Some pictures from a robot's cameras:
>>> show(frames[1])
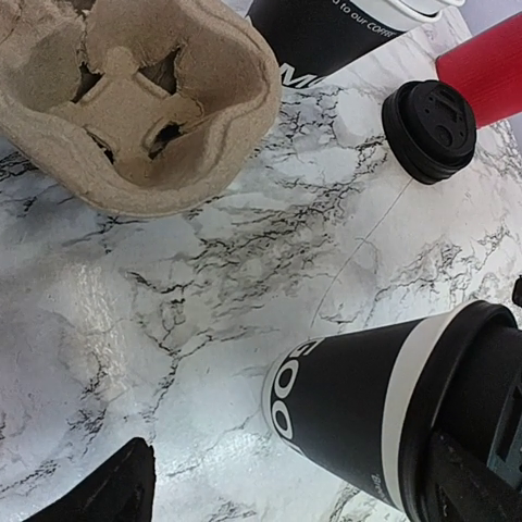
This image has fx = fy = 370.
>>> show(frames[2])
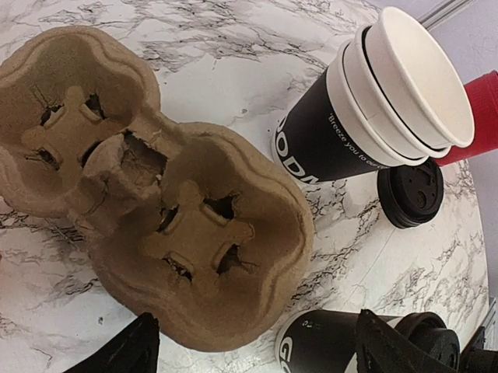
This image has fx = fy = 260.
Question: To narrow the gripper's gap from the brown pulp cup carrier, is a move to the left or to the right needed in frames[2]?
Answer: Left.

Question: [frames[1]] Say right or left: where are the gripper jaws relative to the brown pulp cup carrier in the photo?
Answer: Right.

